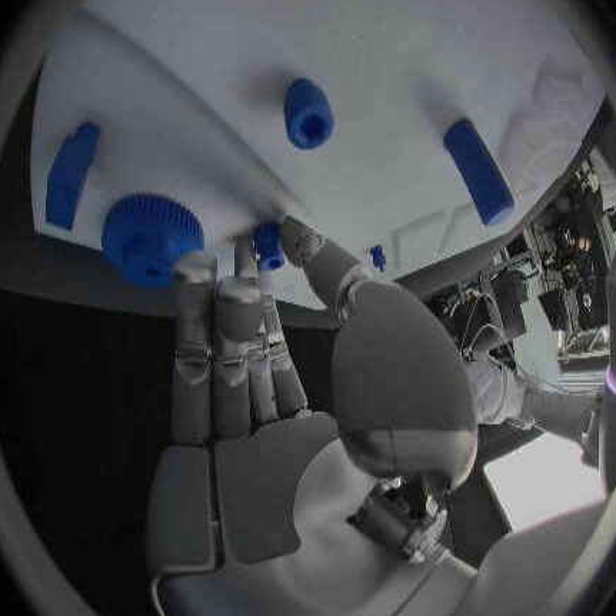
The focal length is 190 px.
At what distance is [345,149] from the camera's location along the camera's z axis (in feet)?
0.225

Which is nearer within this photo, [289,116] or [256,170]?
[289,116]

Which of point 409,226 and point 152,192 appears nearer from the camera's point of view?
point 152,192

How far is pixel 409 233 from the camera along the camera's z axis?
156 millimetres

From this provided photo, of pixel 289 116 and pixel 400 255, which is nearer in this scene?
pixel 289 116

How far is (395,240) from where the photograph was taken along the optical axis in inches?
6.94

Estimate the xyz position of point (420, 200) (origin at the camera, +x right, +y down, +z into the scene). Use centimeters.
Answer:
(8.4, -6.4, 12.0)

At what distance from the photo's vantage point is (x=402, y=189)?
102mm

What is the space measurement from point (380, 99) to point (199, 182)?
8.2 cm

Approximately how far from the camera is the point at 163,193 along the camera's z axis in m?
0.072

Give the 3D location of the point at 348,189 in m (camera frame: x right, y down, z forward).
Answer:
(0.021, -0.051, 0.094)

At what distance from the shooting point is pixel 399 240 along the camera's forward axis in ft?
0.546

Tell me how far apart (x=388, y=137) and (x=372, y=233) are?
0.305 feet

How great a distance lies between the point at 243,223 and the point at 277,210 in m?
0.023

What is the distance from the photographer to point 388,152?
0.073 m

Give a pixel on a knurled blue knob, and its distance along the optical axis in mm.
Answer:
(152, 236), 73 mm

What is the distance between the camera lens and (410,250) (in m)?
0.195

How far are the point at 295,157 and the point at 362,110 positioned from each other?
1.15 inches
